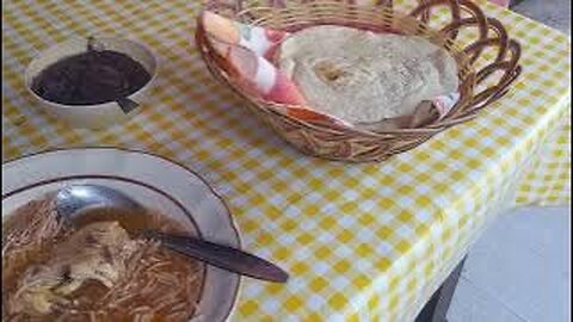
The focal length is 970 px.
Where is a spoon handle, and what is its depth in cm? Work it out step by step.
Location: (221, 257)
Opposite edges: (143, 233), (288, 277)
Apparent size = √((288 - 143)² + (277 - 233)²) = 152 px
Actual size ≈ 11.5 cm
Depth = focal length · actual size / apparent size = 970 · 11.5 / 152 = 73.4 cm
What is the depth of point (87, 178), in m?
0.787
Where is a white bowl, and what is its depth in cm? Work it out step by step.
Location: (96, 110)
Opposite edges: (28, 90), (156, 73)
Apparent size = √((156 - 28)² + (90 - 73)²) = 129 px
Actual size ≈ 12.1 cm
Depth = focal length · actual size / apparent size = 970 · 12.1 / 129 = 91.0 cm
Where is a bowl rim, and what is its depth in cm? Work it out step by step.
Location: (100, 104)
Opposite edges: (24, 80), (158, 61)
Apparent size = √((158 - 24)² + (80 - 61)²) = 135 px
Actual size ≈ 12.7 cm
Depth = focal length · actual size / apparent size = 970 · 12.7 / 135 = 91.3 cm
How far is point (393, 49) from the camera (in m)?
0.948
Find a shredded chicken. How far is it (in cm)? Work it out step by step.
Location: (75, 266)
Opposite edges: (13, 304), (127, 234)
Apparent size = √((127 - 13)² + (304 - 234)²) = 134 px
Actual size ≈ 9.3 cm
Depth = focal length · actual size / apparent size = 970 · 9.3 / 134 = 67.3 cm
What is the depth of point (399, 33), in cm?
97.9
